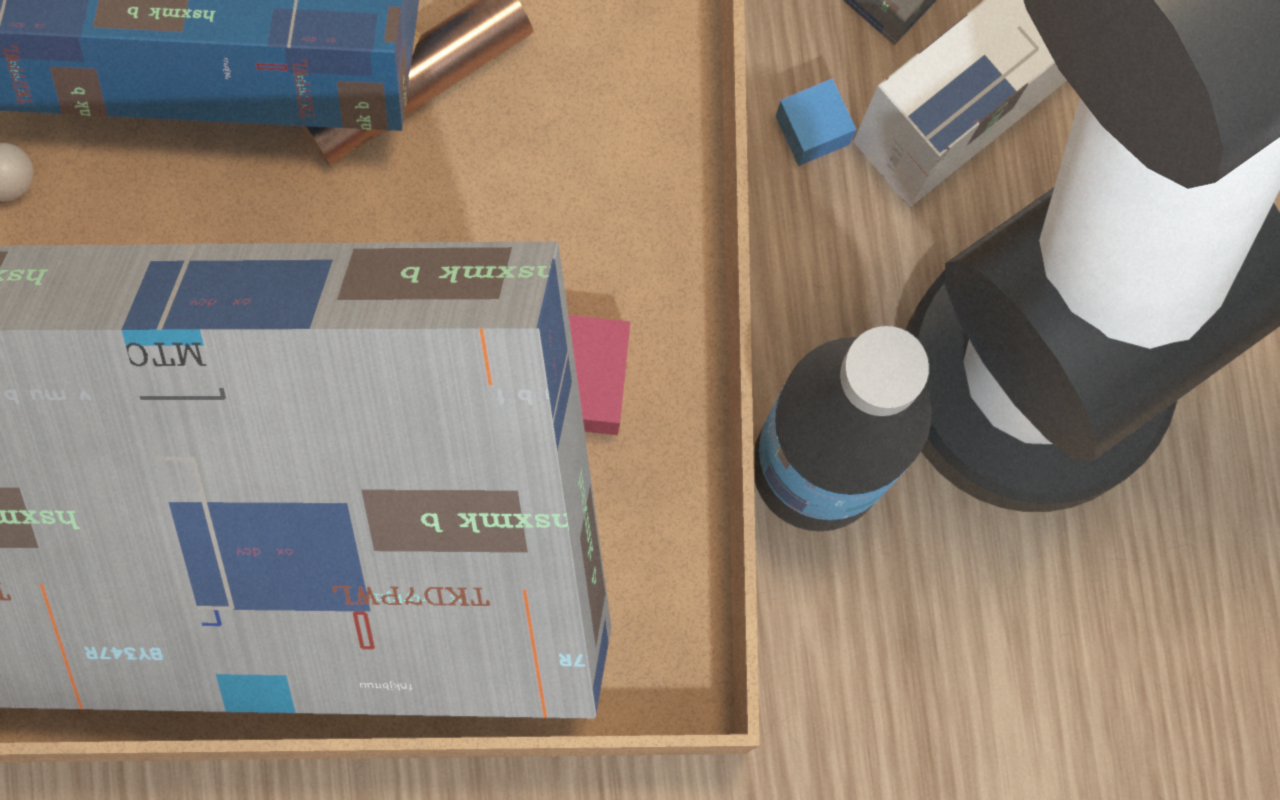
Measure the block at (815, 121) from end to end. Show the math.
True size ≈ 3.0 cm
Opposite edges: (784, 135), (846, 109)
Size in the image = √((846 − 784)² + (135 − 109)²) = 67 px
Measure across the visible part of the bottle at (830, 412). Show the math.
True size ≈ 5.8 cm
Opposite edges: (789, 375), (899, 475)
Size in the image = √((899 − 789)² + (475 − 375)²) = 149 px
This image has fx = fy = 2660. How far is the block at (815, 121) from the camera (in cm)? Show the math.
Depth = focal length × true size ÷ size in the image = 2660 × 3.0 ÷ 67 = 119.1 cm
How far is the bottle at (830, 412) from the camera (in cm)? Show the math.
Depth = focal length × true size ÷ size in the image = 2660 × 5.8 ÷ 149 = 103.5 cm
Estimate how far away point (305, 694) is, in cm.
108.2
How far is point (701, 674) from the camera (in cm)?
116.4
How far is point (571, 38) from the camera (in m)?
1.212
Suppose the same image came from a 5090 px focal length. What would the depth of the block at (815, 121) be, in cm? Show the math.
Depth = focal length × true size ÷ size in the image = 5090 × 3.0 ÷ 67 = 227.9 cm
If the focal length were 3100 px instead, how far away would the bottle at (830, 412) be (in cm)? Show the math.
Depth = focal length × true size ÷ size in the image = 3100 × 5.8 ÷ 149 = 120.7 cm
